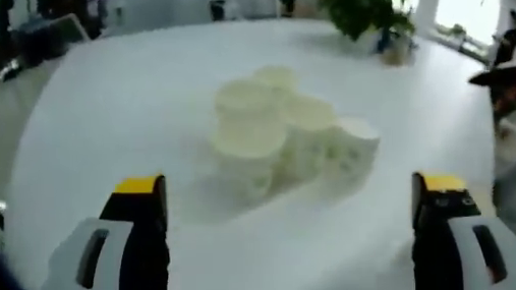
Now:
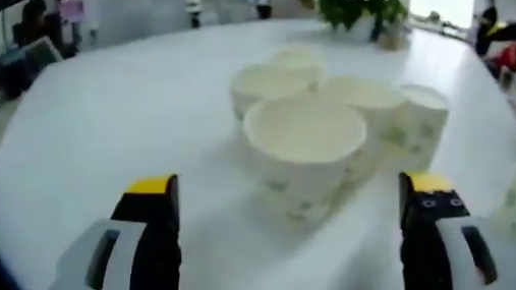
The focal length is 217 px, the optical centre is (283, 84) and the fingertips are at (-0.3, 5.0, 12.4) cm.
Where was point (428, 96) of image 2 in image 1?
[365, 125]
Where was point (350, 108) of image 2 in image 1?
[286, 127]
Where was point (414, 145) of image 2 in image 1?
[343, 164]
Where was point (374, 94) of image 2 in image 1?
[315, 116]
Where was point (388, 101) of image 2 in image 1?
[321, 125]
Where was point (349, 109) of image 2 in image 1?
[284, 127]
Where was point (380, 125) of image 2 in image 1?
[308, 144]
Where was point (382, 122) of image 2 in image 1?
[309, 141]
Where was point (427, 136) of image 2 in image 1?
[354, 159]
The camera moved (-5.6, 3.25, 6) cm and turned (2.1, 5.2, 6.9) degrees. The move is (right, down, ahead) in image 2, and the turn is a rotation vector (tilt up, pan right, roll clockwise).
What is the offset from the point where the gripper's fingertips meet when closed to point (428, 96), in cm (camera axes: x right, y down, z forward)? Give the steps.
Match in image 1: (365, 125)
Lens distortion: too large to triangulate
Estimated depth ~ 16.2 cm
Right of the camera ~ 13.0 cm
Down from the camera ~ 1.0 cm
From the fingertips = (right, down, depth) - fingertips = (13.0, 1.0, 16.2) - (-0.3, 5.0, 12.4) = (13.3, -4.0, 3.8) cm
Would closing now pinch that exact spot? no
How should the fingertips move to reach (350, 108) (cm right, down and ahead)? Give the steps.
Match in image 1: (286, 127)
Lens distortion: small
Without the rotation = (286, 127) rotated by (-2.1, -5.2, -6.9) degrees = (272, 136)
Parallax in x = 272 - 350 = -78 px
Pixels from centre = 272 - 283 = -11 px
Depth = (focal length * move right - pixels from centre * move ahead) / parallax = (217 * (-5.6) - (-11) * 6) / (-78) = (-1215.2 - (-66)) / (-78) = -1149.2 / (-78) = 14.7 cm
Right of the camera ~ 4.7 cm
Down from the camera ~ 1.7 cm
From the fingertips = (right, down, depth) - fingertips = (4.7, 1.7, 14.7) - (-0.3, 5.0, 12.4) = (5.0, -3.3, 2.3) cm
Would closing now pinch that exact spot? no
